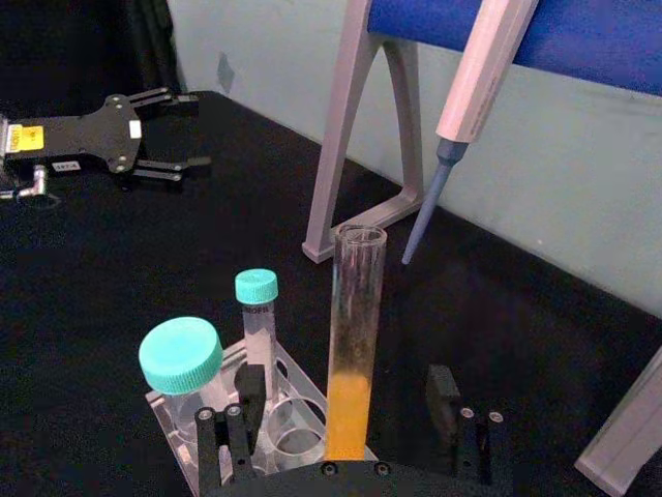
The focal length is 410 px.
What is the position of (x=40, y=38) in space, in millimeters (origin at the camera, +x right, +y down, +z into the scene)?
(-533, -389, 749)

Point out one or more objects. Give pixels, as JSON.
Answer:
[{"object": "test tube", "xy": [355, 332]}]

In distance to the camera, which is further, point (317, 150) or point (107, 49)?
point (107, 49)

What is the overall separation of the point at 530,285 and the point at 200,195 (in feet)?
1.24

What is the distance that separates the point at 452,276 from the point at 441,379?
24.7cm

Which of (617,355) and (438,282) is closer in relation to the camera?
(617,355)

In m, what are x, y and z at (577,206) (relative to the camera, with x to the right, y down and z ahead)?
(0.221, -0.037, 0.359)

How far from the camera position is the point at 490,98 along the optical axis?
22.7 centimetres

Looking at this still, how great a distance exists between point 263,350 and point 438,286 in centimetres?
20.7

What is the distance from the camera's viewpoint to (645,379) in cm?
22.2

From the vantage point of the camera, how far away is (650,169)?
0.31 m

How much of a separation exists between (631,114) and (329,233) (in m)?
0.26

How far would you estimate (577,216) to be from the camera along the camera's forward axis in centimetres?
36.3

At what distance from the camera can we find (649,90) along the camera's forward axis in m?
0.19

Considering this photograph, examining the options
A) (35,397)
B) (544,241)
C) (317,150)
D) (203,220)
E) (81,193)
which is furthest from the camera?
(317,150)

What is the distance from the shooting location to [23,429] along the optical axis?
0.27 m

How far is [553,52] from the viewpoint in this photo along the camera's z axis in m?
0.21

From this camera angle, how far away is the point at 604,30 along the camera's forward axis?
0.639 feet
